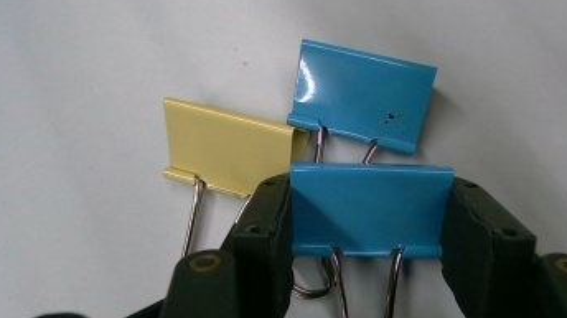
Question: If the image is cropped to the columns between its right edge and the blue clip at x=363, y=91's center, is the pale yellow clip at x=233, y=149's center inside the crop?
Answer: No

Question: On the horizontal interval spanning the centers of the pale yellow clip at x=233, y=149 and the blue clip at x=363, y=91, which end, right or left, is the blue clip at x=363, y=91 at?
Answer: Right

